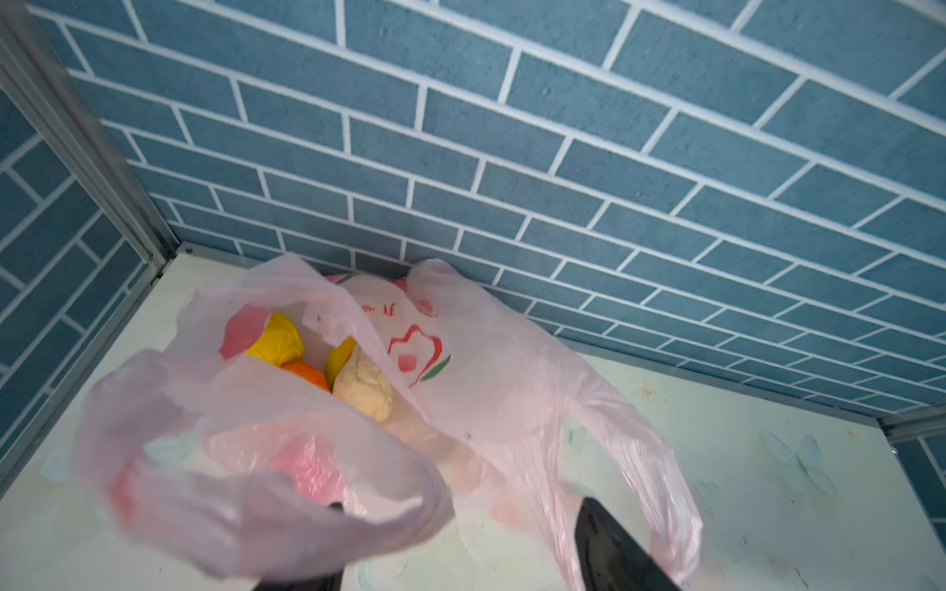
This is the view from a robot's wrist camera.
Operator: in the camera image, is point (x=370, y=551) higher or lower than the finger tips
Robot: Point (x=370, y=551) is lower in the camera image.
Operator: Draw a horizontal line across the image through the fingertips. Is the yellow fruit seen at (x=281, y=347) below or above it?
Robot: In the image, the yellow fruit seen at (x=281, y=347) is above the fingertips.
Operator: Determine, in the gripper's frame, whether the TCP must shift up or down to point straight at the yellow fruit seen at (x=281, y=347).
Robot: In the tool frame, the vertical direction toward the yellow fruit seen at (x=281, y=347) is down.
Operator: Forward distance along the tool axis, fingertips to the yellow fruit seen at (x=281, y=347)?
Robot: For the fingertips to be even with the yellow fruit seen at (x=281, y=347), the arm must advance 222 mm.
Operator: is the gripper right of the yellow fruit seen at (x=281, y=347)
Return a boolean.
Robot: true
